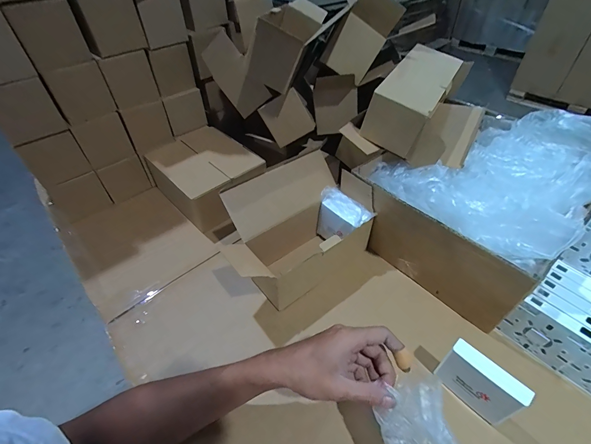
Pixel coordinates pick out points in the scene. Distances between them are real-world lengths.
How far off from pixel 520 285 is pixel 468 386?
0.14 metres

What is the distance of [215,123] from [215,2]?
286 millimetres

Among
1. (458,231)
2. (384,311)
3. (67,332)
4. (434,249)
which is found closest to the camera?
(458,231)

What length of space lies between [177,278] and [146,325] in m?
0.09

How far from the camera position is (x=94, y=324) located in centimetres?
125.4

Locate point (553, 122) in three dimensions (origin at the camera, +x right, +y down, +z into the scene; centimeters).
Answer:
(40.4, -15.6, 46.6)

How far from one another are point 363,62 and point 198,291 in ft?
1.72

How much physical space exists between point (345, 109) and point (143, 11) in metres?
0.46

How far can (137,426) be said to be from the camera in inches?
12.66

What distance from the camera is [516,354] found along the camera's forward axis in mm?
451

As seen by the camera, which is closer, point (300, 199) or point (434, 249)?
point (434, 249)

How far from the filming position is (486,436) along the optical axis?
15.23 inches

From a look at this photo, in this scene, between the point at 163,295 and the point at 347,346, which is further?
the point at 163,295

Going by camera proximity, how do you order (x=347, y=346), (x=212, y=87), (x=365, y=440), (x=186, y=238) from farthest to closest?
1. (x=212, y=87)
2. (x=186, y=238)
3. (x=365, y=440)
4. (x=347, y=346)

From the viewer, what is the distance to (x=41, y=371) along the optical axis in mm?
1159

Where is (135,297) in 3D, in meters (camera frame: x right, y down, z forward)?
(-0.276, 0.131, 0.513)

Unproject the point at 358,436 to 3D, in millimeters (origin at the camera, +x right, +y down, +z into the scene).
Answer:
(79, 271, 375)

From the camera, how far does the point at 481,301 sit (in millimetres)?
446

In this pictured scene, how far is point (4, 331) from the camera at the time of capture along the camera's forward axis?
1223 millimetres

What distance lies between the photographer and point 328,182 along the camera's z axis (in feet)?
1.86

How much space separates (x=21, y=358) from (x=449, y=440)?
153.1 cm

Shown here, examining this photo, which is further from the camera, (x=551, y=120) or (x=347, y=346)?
(x=551, y=120)

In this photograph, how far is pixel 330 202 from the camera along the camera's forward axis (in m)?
0.55
